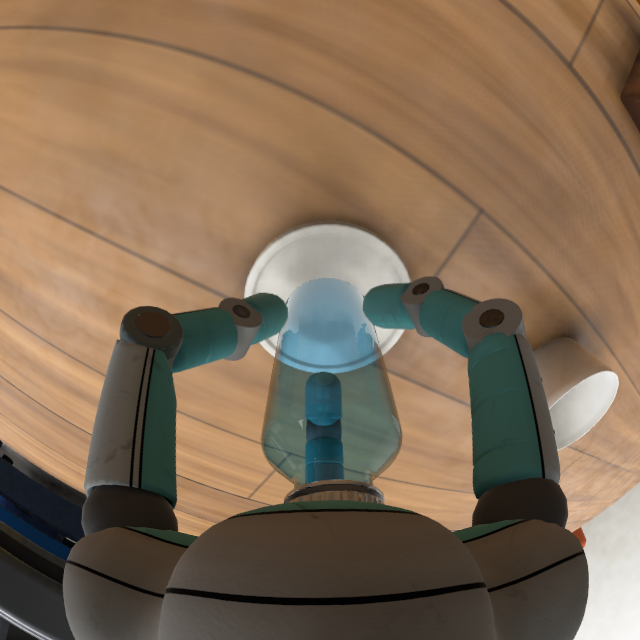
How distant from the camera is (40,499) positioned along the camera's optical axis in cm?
109.0

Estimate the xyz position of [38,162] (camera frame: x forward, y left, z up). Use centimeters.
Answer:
(13.2, 19.8, 11.1)

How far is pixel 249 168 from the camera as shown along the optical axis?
15.1 centimetres

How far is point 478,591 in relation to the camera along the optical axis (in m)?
0.021

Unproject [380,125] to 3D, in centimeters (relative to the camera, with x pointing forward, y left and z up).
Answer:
(13.9, -3.2, 10.3)

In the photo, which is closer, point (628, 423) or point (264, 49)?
point (264, 49)

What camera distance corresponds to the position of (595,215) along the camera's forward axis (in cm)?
15.5

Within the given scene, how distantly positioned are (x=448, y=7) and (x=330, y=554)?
21.9cm

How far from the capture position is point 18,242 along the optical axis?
6.34 inches

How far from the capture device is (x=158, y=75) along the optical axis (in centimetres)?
11.8

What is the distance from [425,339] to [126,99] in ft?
0.823

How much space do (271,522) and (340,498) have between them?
5.3cm

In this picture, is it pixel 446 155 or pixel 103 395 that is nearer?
pixel 103 395

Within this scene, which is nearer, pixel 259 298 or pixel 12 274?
pixel 259 298

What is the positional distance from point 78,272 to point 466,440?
0.379 meters

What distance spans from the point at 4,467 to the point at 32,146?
7.414ft

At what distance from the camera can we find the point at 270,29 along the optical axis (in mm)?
109

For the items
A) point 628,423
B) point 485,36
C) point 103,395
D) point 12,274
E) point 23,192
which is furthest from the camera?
point 628,423

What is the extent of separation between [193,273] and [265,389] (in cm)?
10.5

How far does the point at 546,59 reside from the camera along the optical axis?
0.342 feet

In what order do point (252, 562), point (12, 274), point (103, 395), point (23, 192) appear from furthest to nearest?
point (12, 274) > point (23, 192) > point (103, 395) > point (252, 562)

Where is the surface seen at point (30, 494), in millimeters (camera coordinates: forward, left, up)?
(1063, 1758, -1059)

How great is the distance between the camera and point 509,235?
16.9 centimetres
